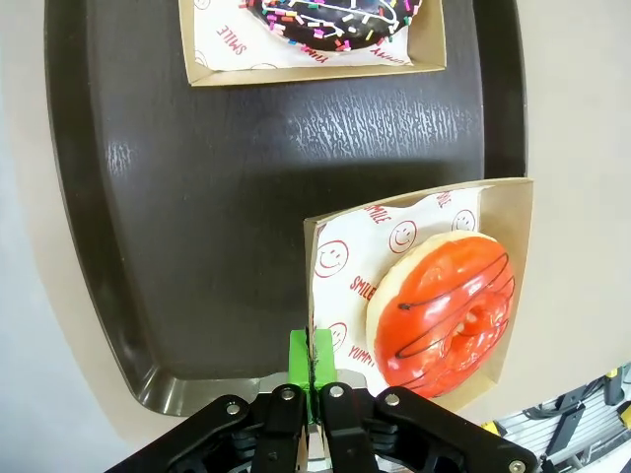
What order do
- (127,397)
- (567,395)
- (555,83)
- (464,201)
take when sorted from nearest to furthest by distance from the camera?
(464,201) → (555,83) → (127,397) → (567,395)

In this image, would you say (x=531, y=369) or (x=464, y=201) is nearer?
(x=464, y=201)

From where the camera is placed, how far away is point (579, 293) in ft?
0.871

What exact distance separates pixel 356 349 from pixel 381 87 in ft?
0.487

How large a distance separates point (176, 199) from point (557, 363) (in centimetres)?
37.8

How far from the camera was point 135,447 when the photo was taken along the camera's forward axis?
29.0cm

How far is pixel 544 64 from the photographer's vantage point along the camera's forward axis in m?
0.198

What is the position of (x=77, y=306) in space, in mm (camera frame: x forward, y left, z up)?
(233, 185, -51)

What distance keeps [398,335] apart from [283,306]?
0.344 ft

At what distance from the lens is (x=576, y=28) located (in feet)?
0.616

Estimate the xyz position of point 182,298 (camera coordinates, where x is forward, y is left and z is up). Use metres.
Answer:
(0.234, 0.091, -0.039)

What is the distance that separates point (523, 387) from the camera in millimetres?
298

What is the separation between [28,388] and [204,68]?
13.90 inches

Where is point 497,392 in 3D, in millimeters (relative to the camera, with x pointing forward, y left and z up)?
(295, -178, -147)

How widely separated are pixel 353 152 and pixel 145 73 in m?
0.138

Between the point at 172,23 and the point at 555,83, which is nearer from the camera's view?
the point at 172,23

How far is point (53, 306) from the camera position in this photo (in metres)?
0.231

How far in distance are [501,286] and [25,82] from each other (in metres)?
0.332

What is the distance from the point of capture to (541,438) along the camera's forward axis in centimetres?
58.5

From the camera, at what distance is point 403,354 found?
15.6 centimetres

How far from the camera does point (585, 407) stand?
1.810 feet

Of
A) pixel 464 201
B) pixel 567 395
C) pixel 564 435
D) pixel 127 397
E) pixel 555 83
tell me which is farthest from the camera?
pixel 564 435

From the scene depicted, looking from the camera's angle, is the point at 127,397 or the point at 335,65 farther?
the point at 127,397
